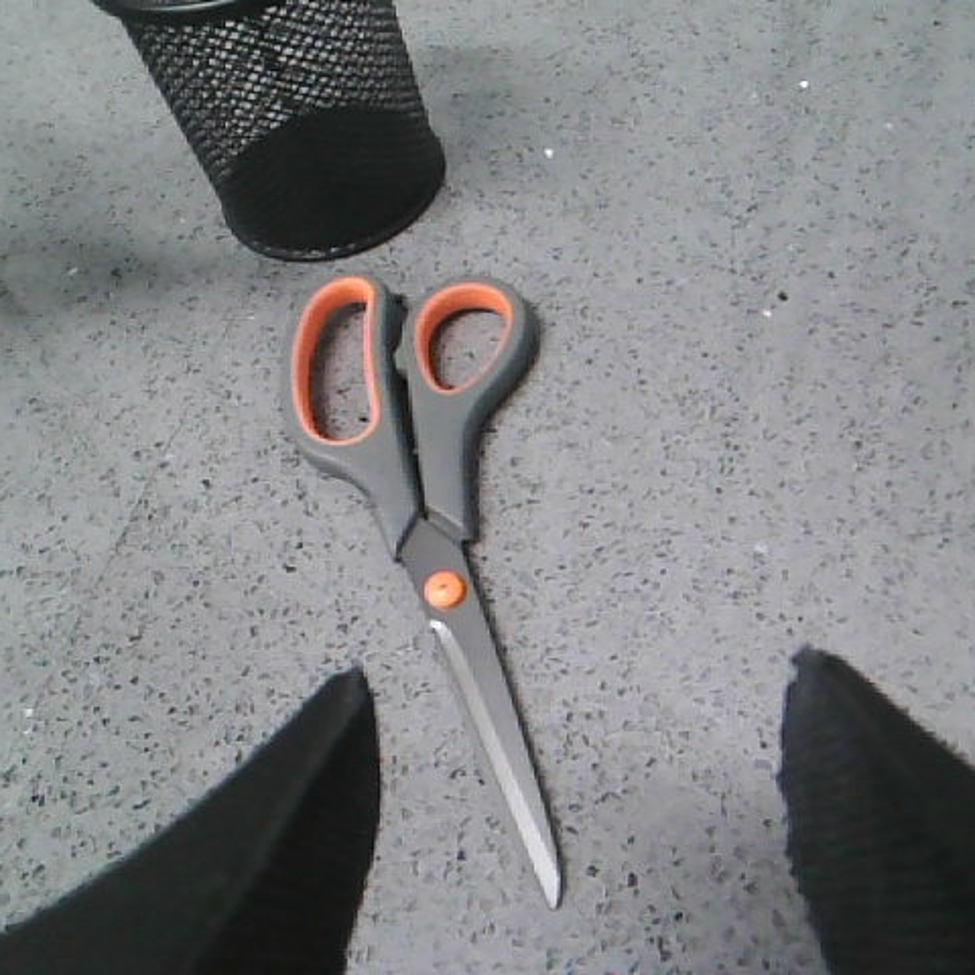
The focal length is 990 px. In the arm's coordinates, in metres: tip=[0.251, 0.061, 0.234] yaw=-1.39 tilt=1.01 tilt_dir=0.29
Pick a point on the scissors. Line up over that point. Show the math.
Scissors: at (413, 458)
Where the gripper would land: (691, 945)
Offset right in the image ≈ -0.068 m
Offset up in the image ≈ 0.129 m
Image right, in the arm's axes = (cos(yaw), sin(yaw)) = (cos(-1.39), sin(-1.39)) = (0.180, -0.984)
Image up, in the arm's axes = (-sin(yaw), cos(yaw)) = (0.984, 0.180)
Move = offset right × image right + offset up × image up = -0.068 × (0.180, -0.984) + 0.129 × (0.984, 0.180) = (0.115, 0.090) m
Goal = tip + move = (0.251, 0.061) + (0.115, 0.090) = (0.366, 0.151) m
Distance to move = √(0.115² + 0.090²) = 0.146 m
Lined up already (within 0.02 m)? 0.146 ≥ 0.02, so no
